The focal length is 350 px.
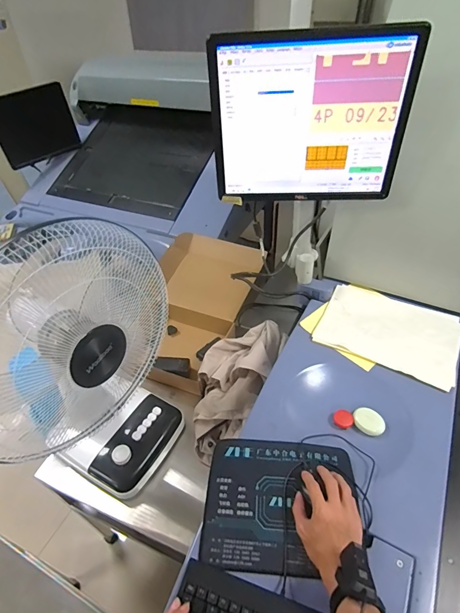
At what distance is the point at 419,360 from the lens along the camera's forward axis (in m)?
0.797

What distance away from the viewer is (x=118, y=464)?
0.869m

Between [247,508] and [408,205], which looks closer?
[247,508]

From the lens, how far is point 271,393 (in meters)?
0.751

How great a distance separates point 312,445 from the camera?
2.191ft

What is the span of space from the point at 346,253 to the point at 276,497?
0.633 m

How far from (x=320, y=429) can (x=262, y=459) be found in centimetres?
13.7

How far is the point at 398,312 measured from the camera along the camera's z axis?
0.904 meters

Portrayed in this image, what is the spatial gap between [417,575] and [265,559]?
0.224 meters

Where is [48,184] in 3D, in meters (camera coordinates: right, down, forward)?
(-0.935, -0.630, 1.807)

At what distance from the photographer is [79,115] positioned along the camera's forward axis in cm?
186.8

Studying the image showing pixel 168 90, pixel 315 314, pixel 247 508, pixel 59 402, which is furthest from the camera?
pixel 168 90

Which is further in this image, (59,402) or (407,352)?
(407,352)

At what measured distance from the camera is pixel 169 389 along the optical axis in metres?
1.075

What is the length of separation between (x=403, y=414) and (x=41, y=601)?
842mm

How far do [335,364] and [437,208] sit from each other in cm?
42.9

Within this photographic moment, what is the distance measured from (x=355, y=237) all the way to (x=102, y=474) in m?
0.888

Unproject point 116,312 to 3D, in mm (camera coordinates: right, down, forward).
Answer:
(-262, 14, 816)

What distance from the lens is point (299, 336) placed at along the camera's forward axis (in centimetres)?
85.6

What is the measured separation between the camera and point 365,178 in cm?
73.9

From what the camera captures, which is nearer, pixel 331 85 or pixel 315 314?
pixel 331 85

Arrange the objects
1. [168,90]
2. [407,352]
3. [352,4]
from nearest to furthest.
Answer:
[407,352] < [352,4] < [168,90]

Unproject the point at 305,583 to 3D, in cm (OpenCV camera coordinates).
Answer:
(11.1, 40.9, 51.8)
